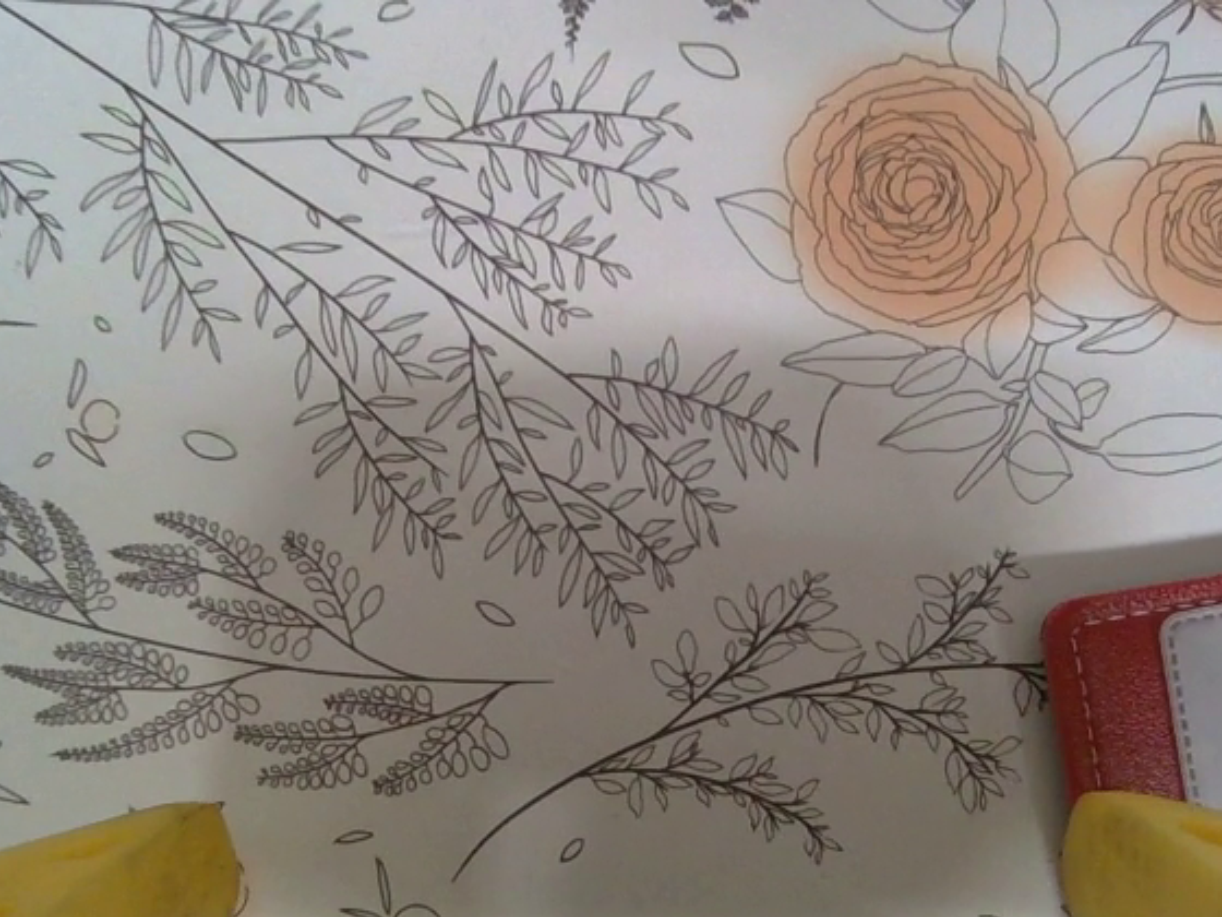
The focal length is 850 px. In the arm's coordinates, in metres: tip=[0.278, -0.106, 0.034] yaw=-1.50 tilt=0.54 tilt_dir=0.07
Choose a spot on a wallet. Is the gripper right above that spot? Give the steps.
Wallet: pixel (1188, 686)
Going straight down, the gripper lands at: (650, 791)
Gap right in the picture ≈ 0.069 m
Gap up in the picture ≈ 0.014 m
Picture right, in the arm's axes = (cos(yaw), sin(yaw)) = (cos(-1.50), sin(-1.50)) = (0.071, -0.997)
Picture up, in the arm's axes = (-sin(yaw), cos(yaw)) = (0.997, 0.071)
Move = gap right × picture right + gap up × picture up = 0.069 × (0.071, -0.997) + 0.014 × (0.997, 0.071) = (0.019, -0.068) m
Goal = tip + move = (0.278, -0.106) + (0.019, -0.068) = (0.297, -0.174) m
Distance to move = √(0.019² + (-0.068)²) = 0.071 m
Lined up (within 0.02 m)? 0.071 ≥ 0.02, so no
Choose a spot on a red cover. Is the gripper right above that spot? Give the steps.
Red cover: pixel (1100, 642)
Going straight down, the gripper lands at: (650, 791)
Gap right in the picture ≈ 0.059 m
Gap up in the picture ≈ 0.020 m
Picture right, in the arm's axes = (cos(yaw), sin(yaw)) = (cos(-1.50), sin(-1.50)) = (0.071, -0.997)
Picture up, in the arm's axes = (-sin(yaw), cos(yaw)) = (0.997, 0.071)
Move = gap right × picture right + gap up × picture up = 0.059 × (0.071, -0.997) + 0.020 × (0.997, 0.071) = (0.024, -0.057) m
Goal = tip + move = (0.278, -0.106) + (0.024, -0.057) = (0.302, -0.163) m
Distance to move = √(0.024² + (-0.057)²) = 0.062 m
Lined up (within 0.02 m)? 0.062 ≥ 0.02, so no
